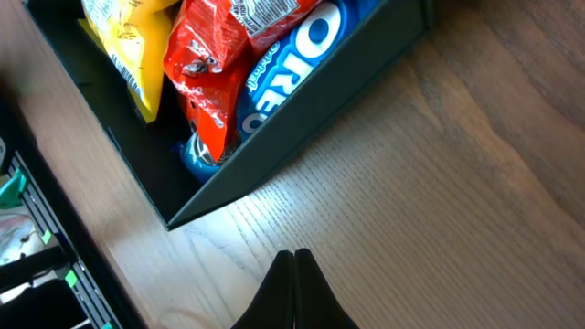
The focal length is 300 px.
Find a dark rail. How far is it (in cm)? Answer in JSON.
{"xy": [55, 264], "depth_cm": 36.4}
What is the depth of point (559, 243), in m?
0.158
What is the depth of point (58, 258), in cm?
36.7
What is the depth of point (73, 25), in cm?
22.5
